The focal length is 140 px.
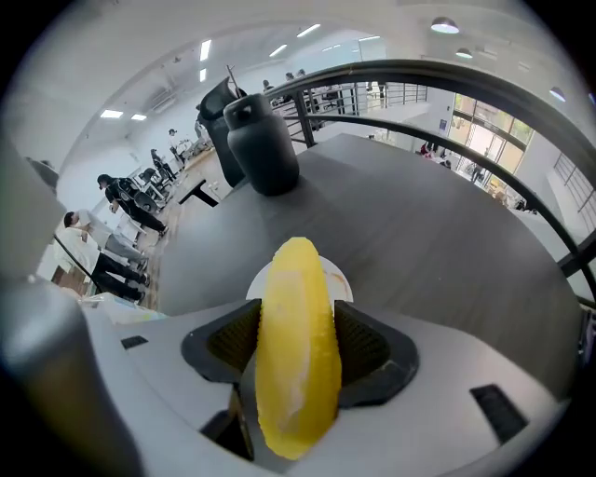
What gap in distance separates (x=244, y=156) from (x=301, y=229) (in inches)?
6.93

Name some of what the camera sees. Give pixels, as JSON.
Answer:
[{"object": "corn cob", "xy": [292, 402]}]

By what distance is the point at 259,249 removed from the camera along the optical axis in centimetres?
22.6

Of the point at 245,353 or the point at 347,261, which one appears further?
the point at 347,261

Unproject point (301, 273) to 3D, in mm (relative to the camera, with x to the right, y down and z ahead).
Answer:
(1, 24, 91)

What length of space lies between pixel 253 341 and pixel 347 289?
0.378 ft

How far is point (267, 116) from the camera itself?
0.199 meters

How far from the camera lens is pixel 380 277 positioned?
0.507 ft

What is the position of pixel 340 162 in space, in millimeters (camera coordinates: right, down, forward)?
(96, -173, 301)

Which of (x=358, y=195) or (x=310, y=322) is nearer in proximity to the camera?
(x=310, y=322)

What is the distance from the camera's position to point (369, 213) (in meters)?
0.207

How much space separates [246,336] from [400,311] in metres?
0.157

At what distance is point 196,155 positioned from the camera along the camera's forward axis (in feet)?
3.560

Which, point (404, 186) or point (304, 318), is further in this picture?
point (404, 186)

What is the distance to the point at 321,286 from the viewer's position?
90mm

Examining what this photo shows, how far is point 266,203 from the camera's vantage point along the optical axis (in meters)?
0.284

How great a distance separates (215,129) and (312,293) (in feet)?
3.098

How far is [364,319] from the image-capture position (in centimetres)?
6.2
